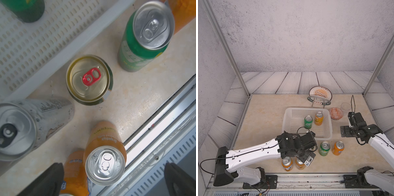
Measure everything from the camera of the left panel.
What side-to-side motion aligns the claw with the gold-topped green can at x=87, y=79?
27 millimeters to the left

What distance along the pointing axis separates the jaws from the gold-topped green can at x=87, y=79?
about 71 millimeters

